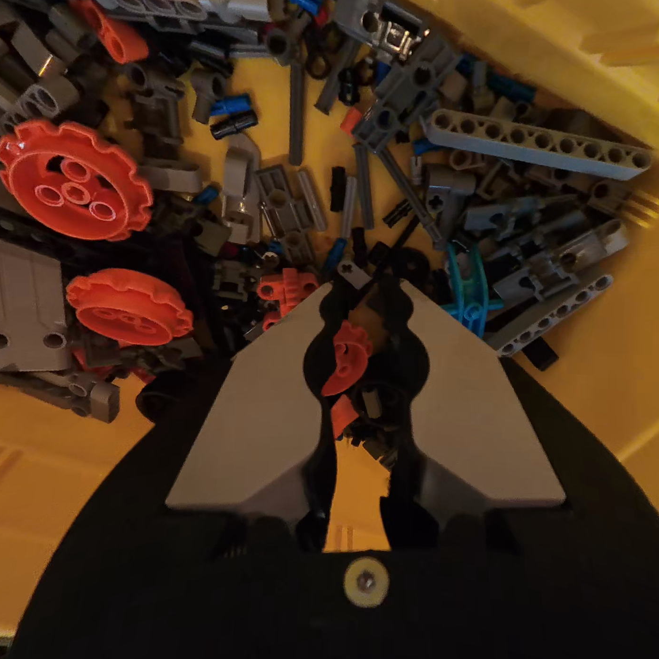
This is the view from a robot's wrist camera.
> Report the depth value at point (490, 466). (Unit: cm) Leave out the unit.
6.7
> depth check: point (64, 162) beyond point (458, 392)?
yes
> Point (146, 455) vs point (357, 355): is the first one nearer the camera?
yes
